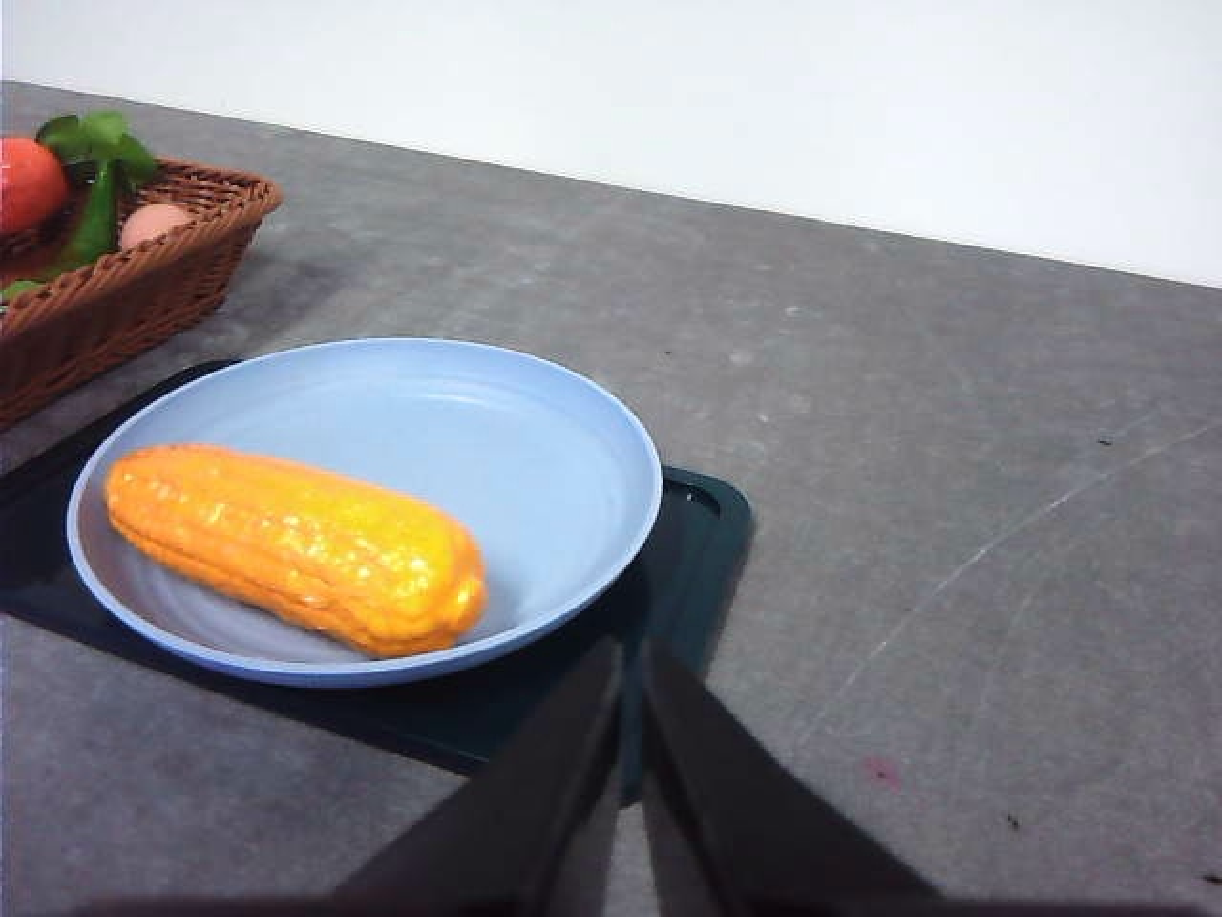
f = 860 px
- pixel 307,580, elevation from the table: 0.037 metres
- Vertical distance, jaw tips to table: 0.118 metres
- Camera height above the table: 0.210 metres
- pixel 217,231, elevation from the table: 0.055 metres
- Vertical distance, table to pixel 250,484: 0.048 metres
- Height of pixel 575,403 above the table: 0.024 metres
